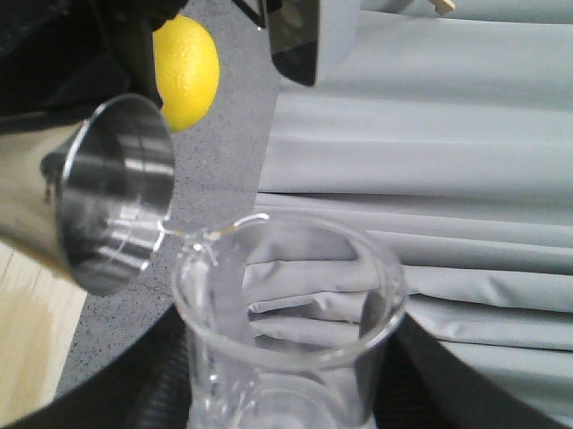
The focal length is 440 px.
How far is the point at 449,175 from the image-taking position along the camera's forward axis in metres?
0.635

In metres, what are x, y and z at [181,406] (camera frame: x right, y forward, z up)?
(-0.023, 0.094, -0.043)

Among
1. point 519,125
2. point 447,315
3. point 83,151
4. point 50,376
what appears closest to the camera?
point 83,151

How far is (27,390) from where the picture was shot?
257mm

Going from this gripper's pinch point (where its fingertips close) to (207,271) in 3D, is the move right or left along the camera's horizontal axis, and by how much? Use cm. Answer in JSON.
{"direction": "left", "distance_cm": 2.0}

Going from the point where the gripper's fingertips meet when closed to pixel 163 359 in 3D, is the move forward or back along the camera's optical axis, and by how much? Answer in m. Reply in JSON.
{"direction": "back", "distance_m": 0.036}

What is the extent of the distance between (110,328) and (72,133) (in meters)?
0.315

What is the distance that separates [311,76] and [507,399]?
116 millimetres

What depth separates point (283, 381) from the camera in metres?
0.087

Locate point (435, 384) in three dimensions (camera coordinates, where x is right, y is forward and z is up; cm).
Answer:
(2.5, 7.4, -3.0)

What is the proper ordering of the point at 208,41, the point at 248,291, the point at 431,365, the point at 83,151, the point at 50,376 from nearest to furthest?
the point at 431,365
the point at 83,151
the point at 248,291
the point at 50,376
the point at 208,41

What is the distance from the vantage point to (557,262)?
0.557 m

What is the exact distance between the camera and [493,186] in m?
0.626

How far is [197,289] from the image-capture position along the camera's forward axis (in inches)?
3.92

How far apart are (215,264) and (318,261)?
0.039 metres

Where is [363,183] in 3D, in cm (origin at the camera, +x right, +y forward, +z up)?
(11.1, 66.3, 3.2)

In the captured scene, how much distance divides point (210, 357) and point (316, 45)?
0.334ft

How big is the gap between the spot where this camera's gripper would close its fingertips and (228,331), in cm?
1.7

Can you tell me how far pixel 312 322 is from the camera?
126mm

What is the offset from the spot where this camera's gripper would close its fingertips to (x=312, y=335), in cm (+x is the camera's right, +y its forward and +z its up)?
(0.6, 0.6, -0.5)

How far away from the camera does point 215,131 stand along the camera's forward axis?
0.521 m

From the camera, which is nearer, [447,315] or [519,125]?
[447,315]

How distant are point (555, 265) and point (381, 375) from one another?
0.557m

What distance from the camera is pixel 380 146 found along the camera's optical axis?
67.2cm

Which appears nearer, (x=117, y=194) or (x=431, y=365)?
(x=431, y=365)

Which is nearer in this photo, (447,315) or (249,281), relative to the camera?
(249,281)
